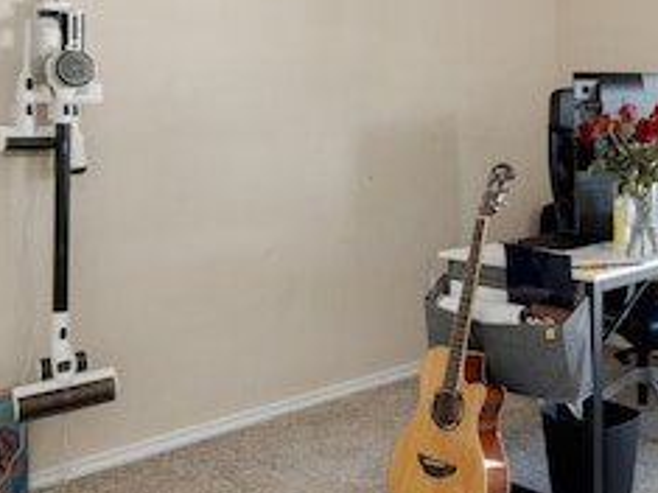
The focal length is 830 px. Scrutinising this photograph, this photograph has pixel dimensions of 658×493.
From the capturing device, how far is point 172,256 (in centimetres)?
322

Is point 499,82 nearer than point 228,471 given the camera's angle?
No

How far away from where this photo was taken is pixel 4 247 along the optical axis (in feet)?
9.63

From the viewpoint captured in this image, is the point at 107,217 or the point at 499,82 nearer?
the point at 107,217

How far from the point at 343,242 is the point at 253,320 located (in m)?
0.48

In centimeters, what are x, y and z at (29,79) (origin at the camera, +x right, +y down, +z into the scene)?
(-88, -53, 277)

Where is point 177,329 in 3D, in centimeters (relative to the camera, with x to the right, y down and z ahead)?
(-50, 28, 327)

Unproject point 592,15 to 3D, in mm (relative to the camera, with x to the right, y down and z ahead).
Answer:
(1315, -1159, 3929)

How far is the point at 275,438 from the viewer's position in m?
3.29

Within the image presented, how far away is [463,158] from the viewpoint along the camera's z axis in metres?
3.88

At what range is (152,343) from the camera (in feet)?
10.6

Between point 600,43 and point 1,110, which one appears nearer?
point 1,110

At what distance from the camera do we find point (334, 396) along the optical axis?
3.65 meters

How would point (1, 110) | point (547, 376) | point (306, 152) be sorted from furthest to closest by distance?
point (306, 152) > point (1, 110) > point (547, 376)

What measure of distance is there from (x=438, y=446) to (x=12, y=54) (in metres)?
1.79

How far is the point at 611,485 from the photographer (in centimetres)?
235

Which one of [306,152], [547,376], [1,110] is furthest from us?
[306,152]

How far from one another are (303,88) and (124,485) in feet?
4.99

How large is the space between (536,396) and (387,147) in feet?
5.35

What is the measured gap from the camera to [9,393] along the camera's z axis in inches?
115

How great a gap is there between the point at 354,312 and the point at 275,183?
68cm

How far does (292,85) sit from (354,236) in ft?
2.28

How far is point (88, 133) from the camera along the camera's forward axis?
9.84 feet
